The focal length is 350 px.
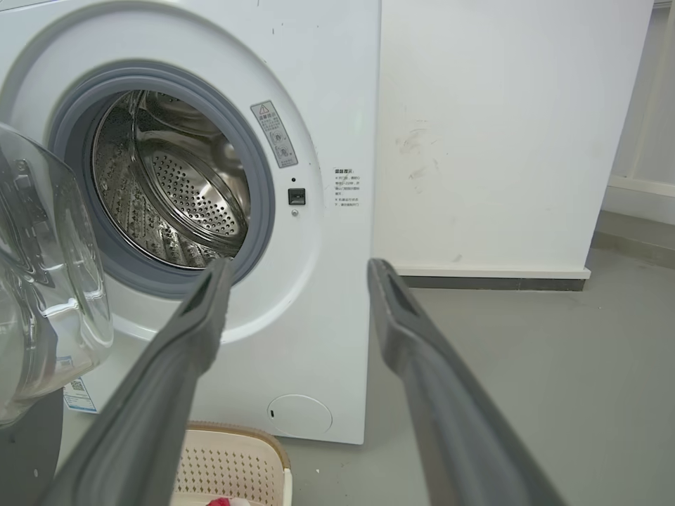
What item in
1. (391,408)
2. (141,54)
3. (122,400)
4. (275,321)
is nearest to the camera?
(122,400)

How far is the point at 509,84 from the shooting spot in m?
0.910

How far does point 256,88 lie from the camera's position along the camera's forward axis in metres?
0.400

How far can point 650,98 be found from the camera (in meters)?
1.231

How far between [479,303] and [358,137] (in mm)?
847

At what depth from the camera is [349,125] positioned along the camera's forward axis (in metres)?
0.396

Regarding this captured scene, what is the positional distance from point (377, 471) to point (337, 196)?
1.646ft

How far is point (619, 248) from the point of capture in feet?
4.651

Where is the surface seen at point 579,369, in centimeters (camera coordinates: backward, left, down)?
(-85.5, -55.0, 26.6)

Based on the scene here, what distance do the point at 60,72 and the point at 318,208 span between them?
0.379 meters

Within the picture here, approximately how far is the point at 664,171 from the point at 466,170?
883mm

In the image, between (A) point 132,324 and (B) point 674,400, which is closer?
(A) point 132,324

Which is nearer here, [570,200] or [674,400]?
[674,400]

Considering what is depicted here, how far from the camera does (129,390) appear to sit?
0.063 meters

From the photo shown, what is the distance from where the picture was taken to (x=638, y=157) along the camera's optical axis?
4.362 ft

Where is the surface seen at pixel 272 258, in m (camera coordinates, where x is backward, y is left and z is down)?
(-0.497, 0.095, 0.008)

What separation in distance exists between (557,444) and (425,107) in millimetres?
798

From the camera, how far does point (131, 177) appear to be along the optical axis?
0.790 m

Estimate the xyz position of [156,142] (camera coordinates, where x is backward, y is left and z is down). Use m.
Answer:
(-0.811, 0.449, -0.276)

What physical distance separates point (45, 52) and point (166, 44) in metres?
0.172

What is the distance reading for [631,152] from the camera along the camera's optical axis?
1325mm

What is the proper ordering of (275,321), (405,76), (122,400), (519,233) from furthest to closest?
(519,233), (405,76), (275,321), (122,400)

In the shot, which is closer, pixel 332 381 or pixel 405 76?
pixel 332 381
